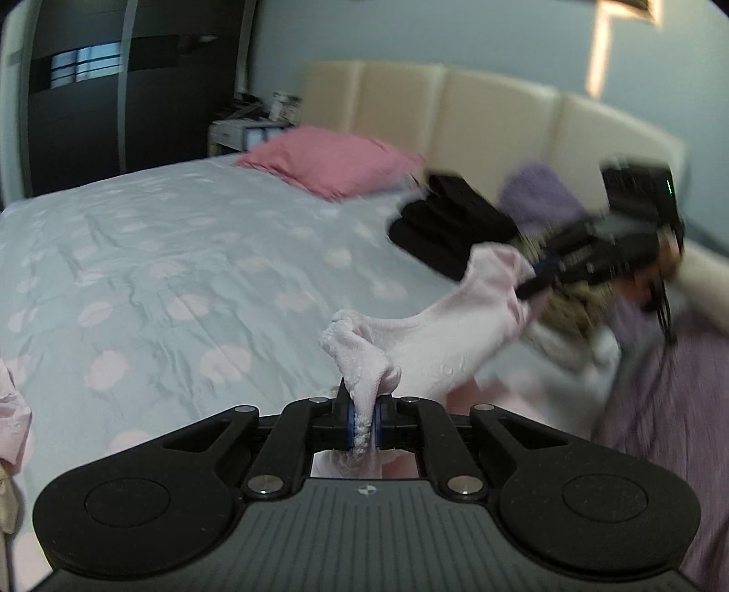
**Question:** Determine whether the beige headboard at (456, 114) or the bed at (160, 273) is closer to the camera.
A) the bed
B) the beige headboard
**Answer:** A)

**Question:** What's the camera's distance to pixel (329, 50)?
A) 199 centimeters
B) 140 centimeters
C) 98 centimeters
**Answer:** B)

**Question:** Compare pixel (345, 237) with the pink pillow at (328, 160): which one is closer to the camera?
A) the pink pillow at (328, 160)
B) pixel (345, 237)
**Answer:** B)

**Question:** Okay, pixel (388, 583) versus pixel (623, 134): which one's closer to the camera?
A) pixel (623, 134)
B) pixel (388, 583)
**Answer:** B)

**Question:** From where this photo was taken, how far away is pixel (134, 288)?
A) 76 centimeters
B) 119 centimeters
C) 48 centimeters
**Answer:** C)

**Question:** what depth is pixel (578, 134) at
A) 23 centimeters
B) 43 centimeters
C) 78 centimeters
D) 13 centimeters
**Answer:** C)

